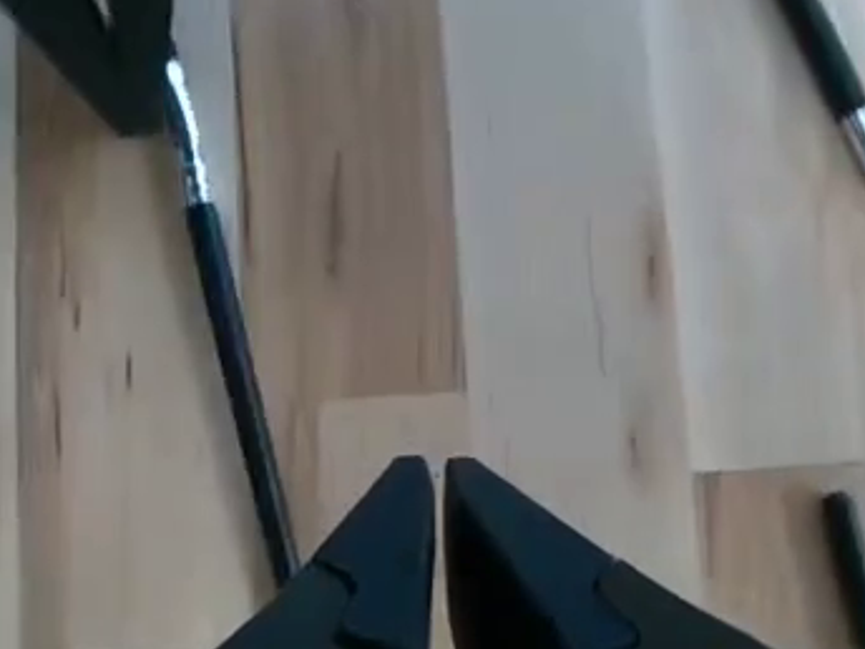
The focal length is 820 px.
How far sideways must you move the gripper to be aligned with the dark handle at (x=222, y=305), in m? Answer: left by 0.039 metres
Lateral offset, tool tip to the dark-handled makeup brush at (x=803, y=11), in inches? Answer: right by 3.2 inches
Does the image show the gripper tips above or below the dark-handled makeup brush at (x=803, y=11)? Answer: below
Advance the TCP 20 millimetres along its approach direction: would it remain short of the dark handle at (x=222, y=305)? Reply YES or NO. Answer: YES
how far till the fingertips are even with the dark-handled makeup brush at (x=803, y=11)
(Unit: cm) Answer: approx. 9.3 centimetres
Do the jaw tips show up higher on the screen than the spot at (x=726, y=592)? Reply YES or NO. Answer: YES
